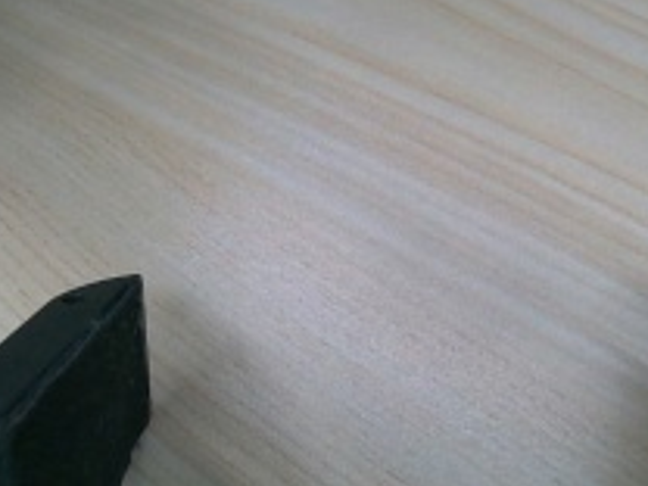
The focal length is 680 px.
Distance from the spot at <353, 475> to the table at <387, 204>?
=> roughly 1.9 in
Is the table at <387, 204> nearer to the point the photo was taken from than the spot at <518, 26>? Reply YES or NO.
=> YES
Which object has the greater depth, the spot at <415, 225> or the spot at <353, 475>?
=> The farther one is the spot at <415, 225>.
is the spot at <593, 422> more distant from the lens than the spot at <450, 82>
Reply YES or NO.
=> NO
